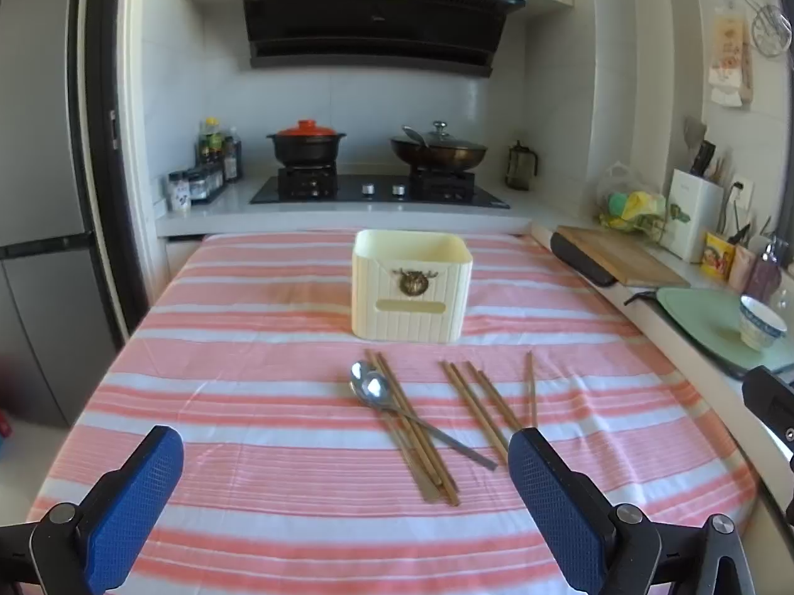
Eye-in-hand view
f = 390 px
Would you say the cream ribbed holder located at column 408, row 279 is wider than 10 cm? Yes
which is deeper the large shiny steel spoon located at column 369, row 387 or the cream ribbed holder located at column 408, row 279 The cream ribbed holder
